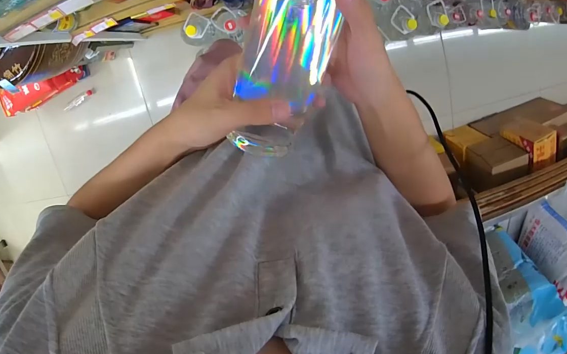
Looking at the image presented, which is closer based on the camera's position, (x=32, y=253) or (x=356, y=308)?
(x=356, y=308)

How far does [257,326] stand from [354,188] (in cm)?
17.0

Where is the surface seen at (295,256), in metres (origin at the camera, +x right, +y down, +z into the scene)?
(0.010, 0.057, 0.222)

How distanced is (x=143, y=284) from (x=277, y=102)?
0.173 meters

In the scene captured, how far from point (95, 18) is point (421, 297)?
3.311ft

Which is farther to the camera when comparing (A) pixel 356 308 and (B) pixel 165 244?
(B) pixel 165 244

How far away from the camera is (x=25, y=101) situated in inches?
44.95

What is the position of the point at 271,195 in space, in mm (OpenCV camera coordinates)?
(-11, 17, 286)

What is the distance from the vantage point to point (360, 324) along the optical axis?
0.189m

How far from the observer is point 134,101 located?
5.092 ft

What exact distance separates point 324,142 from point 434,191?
0.151 m

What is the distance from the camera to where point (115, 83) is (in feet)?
4.678

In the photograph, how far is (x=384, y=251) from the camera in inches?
9.18

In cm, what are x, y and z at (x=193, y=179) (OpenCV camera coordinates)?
(-8.0, 0.2, 27.2)

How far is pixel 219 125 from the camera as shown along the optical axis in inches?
10.15

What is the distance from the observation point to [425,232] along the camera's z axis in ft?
0.879

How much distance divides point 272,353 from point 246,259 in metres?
0.071

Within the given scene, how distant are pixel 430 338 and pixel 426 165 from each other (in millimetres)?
202

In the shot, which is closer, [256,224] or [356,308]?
[356,308]

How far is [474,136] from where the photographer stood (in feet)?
4.534

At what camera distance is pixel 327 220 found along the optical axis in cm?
24.6
